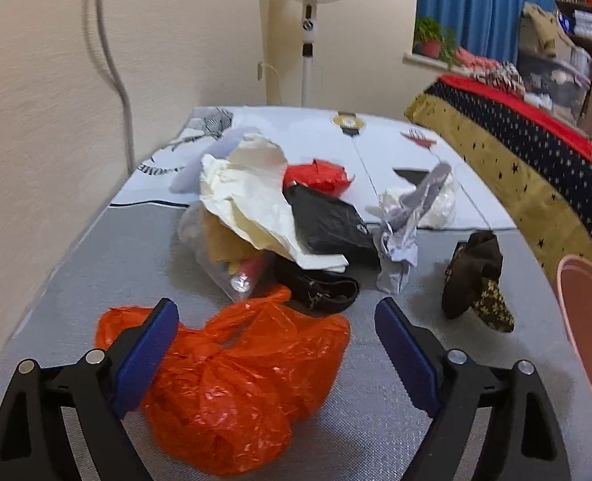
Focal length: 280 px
Could you tell me how far apart the point at (177, 150) and the grey mat near (68, 292) really are?
Answer: 0.246 meters
Using depth, how far is the orange bag near (242, 385) from the point at (328, 351)?
Answer: 0.039 meters
How far back from the lens is the point at (177, 150)?
Answer: 0.336 meters
Give me the range from the camera to the grey mat near (68, 292).
Answer: 0.155 meters
whether the orange bag near (242, 385) is farther from the viewer than the point at (431, 13)
Answer: nope
How far off is the point at (328, 351) from whoever took this picture?
Answer: 0.110 meters
